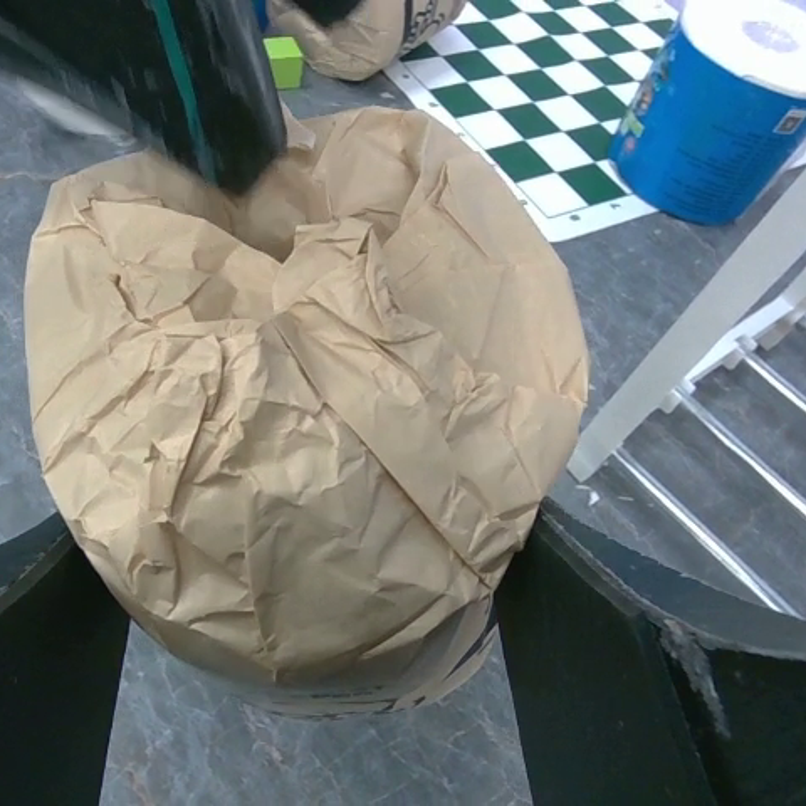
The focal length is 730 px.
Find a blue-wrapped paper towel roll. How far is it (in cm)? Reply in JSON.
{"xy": [753, 71], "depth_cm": 41.5}
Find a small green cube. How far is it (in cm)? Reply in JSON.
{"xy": [293, 68], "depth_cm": 50.4}
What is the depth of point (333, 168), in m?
0.125
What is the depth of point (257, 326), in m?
0.099
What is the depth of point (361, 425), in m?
0.095
